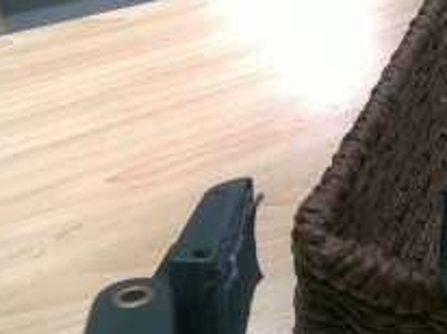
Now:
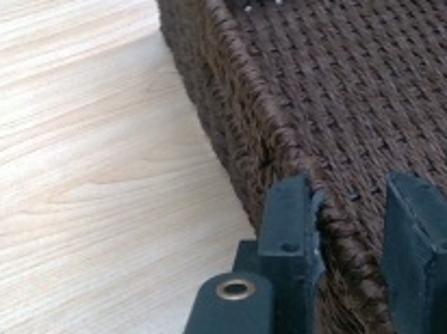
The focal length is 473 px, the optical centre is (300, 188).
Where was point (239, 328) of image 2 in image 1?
on the gripper
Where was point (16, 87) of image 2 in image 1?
[178, 109]
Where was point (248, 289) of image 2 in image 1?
on the gripper
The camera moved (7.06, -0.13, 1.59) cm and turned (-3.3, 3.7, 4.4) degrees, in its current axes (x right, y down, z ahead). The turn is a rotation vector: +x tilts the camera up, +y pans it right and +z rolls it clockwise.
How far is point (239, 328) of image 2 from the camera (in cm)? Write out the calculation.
Same point in image 1: it moves with the camera, so can't triangulate
Estimated depth: about 6.3 cm
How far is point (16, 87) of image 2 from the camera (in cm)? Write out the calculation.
Same point in image 1: (178, 109)
Lens distortion: small
Corrected for the turn = (178, 109) rotated by (3.3, -3.7, -4.4) degrees = (136, 90)
Shift in x = 136 - 16 = 120 px
Pixels from centre = 136 - 300 = -164 px
Depth = (focal length * move right - pixels from centre * move ahead) / shift = (473 * 7.06 - (-164) * 1.59) / 120 = (3339.38 - (-260.76)) / 120 = 3600.14 / 120 = 30.0 cm
